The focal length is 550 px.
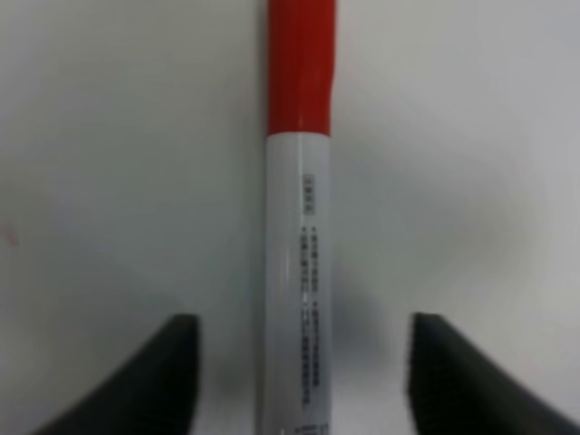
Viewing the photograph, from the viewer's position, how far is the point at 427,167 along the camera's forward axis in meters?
0.15

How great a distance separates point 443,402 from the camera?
9.7 centimetres

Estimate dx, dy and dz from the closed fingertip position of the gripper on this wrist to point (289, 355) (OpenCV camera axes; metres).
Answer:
(-0.003, 0.003, 0.011)

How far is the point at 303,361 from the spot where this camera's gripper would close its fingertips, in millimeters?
11

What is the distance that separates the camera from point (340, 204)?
0.493ft

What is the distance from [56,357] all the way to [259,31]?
0.326ft

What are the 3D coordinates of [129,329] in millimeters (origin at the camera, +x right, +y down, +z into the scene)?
(-41, 28, 139)

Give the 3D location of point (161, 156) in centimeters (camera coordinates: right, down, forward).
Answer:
(-3.4, -1.6, 14.4)

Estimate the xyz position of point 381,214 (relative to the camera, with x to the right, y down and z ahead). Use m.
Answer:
(0.024, -0.001, 0.152)

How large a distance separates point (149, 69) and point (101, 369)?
0.08 metres

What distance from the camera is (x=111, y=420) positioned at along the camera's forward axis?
0.08 m

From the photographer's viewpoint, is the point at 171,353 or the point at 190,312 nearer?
the point at 171,353

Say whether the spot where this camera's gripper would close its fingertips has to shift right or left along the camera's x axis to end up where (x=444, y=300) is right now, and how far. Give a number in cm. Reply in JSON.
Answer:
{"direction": "right", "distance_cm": 3.9}

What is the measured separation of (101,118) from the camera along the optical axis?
0.14 metres

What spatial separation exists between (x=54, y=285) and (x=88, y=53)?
2.37 inches

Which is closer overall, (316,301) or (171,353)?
(171,353)

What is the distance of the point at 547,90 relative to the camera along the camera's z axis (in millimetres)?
162

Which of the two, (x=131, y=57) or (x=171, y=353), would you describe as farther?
(x=131, y=57)

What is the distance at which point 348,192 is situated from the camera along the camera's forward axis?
15.1 cm

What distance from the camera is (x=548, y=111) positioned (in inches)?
6.36

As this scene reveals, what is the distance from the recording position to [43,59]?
14.3cm

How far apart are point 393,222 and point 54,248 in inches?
3.48

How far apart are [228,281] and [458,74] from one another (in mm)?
87

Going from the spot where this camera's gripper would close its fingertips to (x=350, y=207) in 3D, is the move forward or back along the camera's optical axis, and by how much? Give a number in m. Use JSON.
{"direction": "forward", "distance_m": 0.030}

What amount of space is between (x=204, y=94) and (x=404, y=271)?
0.07 m
